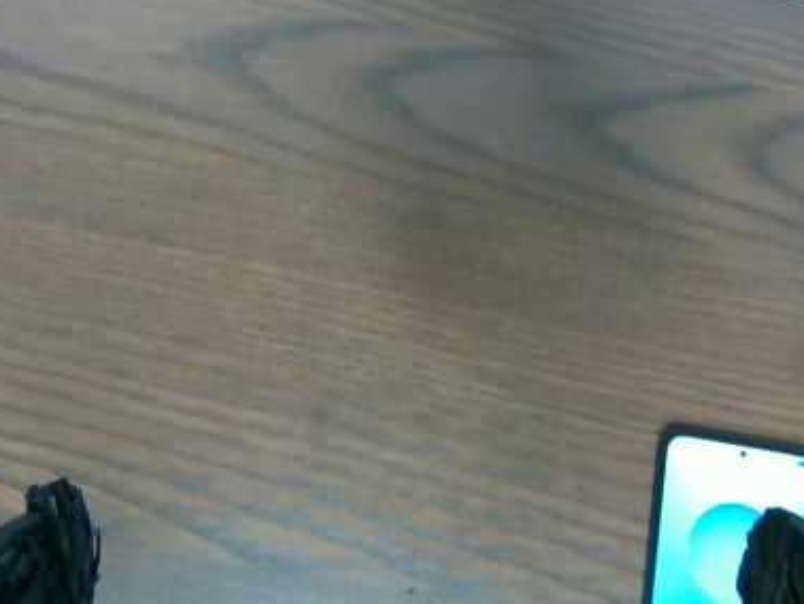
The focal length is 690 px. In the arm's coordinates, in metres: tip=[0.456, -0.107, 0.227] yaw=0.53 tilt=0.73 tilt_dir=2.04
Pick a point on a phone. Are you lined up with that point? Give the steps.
Phone: pixel (732, 475)
Spot straight below the gripper: (387, 514)
Error right in the picture ≈ 0.159 m
Error up in the picture ≈ 0.019 m
Picture right, in the arm's axes = (cos(yaw), sin(yaw)) = (cos(0.53), sin(0.53)) = (0.863, 0.506)
Picture up, in the arm's axes = (-sin(yaw), cos(yaw)) = (-0.506, 0.863)
Move = error right × picture right + error up × picture up = 0.159 × (0.863, 0.506) + 0.019 × (-0.506, 0.863) = (0.128, 0.097) m
New position = tip + move = (0.456, -0.107) + (0.128, 0.097) = (0.584, -0.010) m
Length of the move = √(0.128² + 0.097²) = 0.161 m
Lined up (within 0.02 m)? 0.161 ≥ 0.02, so no
